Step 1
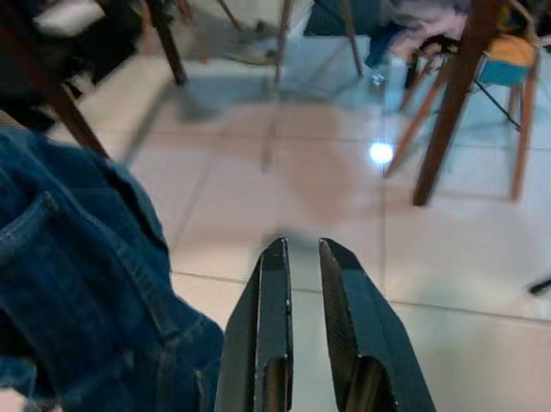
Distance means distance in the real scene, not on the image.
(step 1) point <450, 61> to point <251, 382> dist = 81 cm.
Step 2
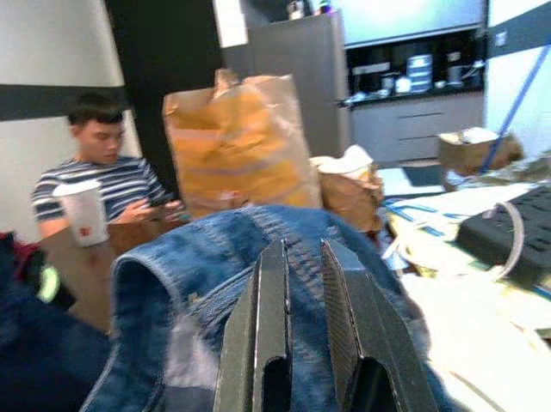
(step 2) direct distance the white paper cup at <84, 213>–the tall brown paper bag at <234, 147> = 45 cm.
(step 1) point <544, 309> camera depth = 75 cm.
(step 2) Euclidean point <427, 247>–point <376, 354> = 38 cm.
